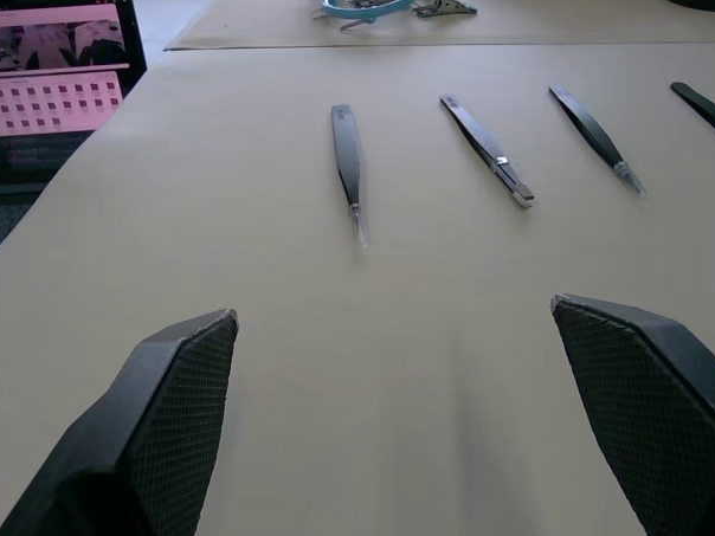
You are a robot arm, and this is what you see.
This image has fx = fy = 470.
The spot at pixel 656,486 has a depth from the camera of 6.8 cm.
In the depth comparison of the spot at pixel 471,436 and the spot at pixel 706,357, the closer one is the spot at pixel 706,357.
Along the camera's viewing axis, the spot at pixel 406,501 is 13.4 cm out.
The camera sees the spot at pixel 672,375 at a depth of 6.4 cm.
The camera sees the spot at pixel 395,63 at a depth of 35.2 cm.
